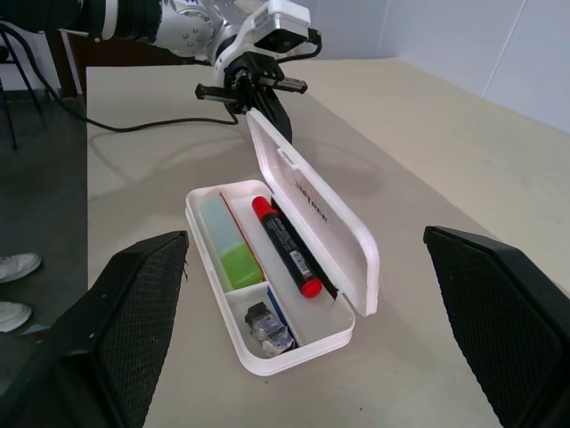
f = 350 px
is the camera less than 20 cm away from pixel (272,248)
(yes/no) no
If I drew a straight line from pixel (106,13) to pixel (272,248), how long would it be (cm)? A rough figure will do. Estimated: 26 cm.
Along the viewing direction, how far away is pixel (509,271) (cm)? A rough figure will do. The camera is 7 cm from pixel (509,271).
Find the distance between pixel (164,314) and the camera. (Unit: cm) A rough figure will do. That's 8 cm.
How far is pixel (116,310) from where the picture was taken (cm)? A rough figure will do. Roughly 6 cm.
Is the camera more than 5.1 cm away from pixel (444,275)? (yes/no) yes
